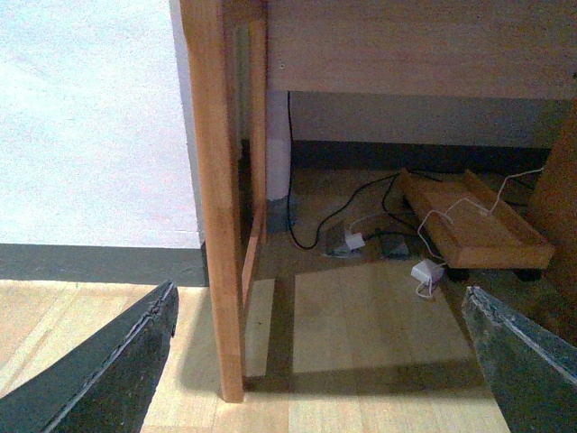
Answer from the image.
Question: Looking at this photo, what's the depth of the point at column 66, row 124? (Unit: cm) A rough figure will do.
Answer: 64 cm

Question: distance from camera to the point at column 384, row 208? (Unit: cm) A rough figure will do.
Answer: 116 cm

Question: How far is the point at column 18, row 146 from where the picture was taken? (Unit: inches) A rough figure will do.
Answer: 26 in

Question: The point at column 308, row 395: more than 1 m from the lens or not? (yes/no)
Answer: no

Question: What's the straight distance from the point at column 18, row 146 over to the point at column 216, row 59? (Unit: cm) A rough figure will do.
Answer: 56 cm

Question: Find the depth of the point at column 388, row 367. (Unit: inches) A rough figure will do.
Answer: 26 in

